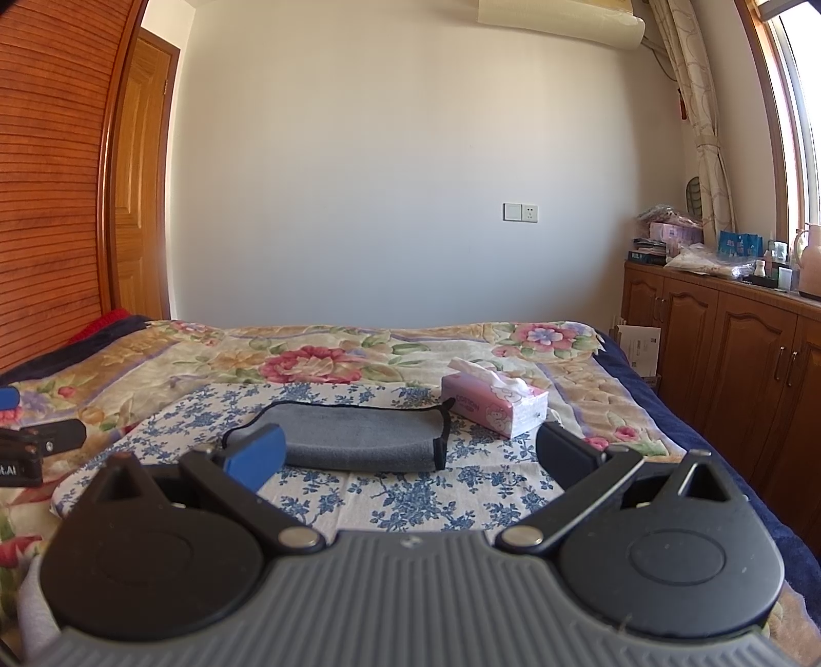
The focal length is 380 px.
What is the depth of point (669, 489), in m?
0.062
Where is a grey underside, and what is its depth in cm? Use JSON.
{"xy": [380, 598], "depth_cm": 4.3}
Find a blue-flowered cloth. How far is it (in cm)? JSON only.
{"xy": [491, 483], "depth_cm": 40.8}
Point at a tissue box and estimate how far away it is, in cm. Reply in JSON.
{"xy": [508, 413], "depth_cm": 49.9}
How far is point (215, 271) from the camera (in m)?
1.817
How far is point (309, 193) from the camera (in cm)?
169.3
